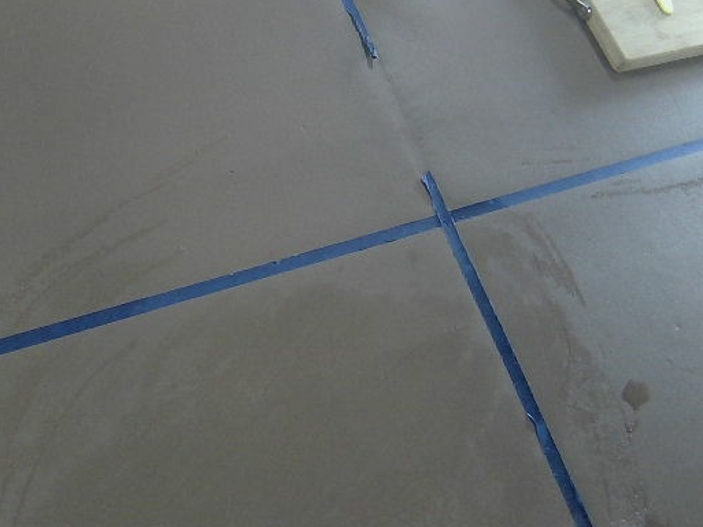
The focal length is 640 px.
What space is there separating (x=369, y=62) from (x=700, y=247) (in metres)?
0.308

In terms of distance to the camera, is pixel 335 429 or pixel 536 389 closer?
pixel 335 429

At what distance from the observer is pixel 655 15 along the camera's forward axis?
584mm

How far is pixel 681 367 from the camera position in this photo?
18.81 inches

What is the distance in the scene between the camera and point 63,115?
45.9 cm

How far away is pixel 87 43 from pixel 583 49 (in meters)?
0.421

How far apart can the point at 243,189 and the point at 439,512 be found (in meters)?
0.259

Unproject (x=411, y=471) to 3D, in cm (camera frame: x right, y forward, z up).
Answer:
(3.9, 41.4, -13.5)

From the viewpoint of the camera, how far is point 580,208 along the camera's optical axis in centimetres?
51.3

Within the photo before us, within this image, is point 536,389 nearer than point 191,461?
No

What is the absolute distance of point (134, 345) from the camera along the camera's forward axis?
1.345ft

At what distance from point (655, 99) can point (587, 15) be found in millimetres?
97

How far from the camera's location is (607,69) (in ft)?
1.877

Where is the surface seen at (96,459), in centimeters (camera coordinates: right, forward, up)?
(-15.4, 38.2, -11.9)

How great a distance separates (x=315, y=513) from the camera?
15.51 inches

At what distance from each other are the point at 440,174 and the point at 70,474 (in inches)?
13.04

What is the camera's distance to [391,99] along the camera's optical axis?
1.696ft

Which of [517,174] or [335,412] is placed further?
[517,174]

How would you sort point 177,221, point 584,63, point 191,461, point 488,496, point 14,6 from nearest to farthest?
point 191,461
point 488,496
point 177,221
point 14,6
point 584,63

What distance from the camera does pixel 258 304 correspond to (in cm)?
43.5

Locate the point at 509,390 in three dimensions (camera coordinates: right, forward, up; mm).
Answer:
(109, 446, -89)

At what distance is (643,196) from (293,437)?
1.131 feet

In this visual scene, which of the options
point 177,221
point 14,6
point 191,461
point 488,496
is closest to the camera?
point 191,461
